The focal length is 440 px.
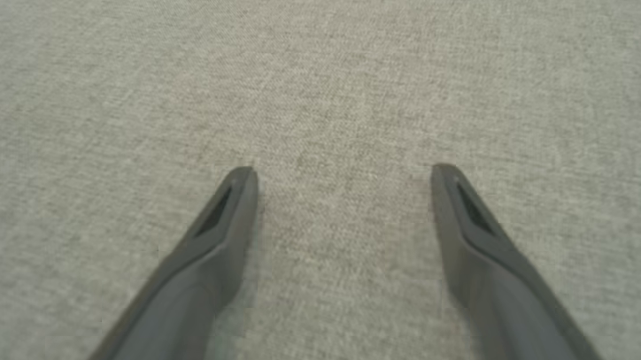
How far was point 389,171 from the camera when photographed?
0.368 ft

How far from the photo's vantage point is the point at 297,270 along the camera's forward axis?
0.317ft

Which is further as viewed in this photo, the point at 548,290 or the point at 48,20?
the point at 48,20

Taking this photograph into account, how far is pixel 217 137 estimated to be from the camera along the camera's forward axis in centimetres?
12.5

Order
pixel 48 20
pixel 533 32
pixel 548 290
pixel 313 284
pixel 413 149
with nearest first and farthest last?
pixel 548 290 → pixel 313 284 → pixel 413 149 → pixel 533 32 → pixel 48 20

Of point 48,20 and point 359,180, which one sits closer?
point 359,180

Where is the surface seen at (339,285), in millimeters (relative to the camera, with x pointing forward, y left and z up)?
(94, -4, -22)

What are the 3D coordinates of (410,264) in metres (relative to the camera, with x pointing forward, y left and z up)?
(0.096, -0.019, -0.018)

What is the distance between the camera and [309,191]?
0.110m

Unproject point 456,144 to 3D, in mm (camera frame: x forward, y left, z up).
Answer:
(116, -36, 9)

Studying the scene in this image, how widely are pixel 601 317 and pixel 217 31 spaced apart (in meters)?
0.149

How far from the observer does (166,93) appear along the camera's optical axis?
0.457 feet

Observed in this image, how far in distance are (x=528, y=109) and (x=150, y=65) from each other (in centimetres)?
12.4

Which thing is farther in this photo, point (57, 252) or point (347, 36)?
point (347, 36)

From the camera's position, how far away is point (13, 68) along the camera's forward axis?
0.522 feet

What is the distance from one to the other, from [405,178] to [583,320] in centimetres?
4.7

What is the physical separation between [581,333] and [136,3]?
0.198 meters

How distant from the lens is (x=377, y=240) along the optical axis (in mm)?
100

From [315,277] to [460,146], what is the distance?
0.052 meters

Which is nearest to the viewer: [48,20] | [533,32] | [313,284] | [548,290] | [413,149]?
[548,290]

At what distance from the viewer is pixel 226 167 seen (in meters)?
0.117

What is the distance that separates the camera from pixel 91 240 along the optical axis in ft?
0.347
